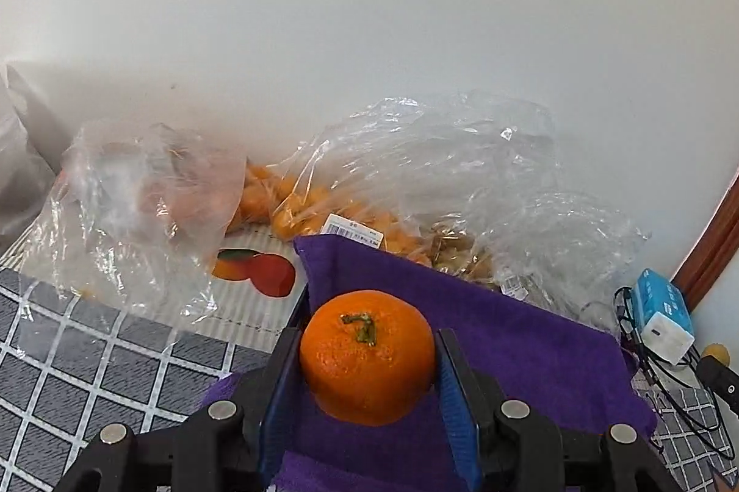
[request] In the camera's frame, with x right, y down, z forward, what is the (x, y, z) position of the big orange mandarin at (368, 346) in metres?
[reply] [0.000, 0.028, 0.100]
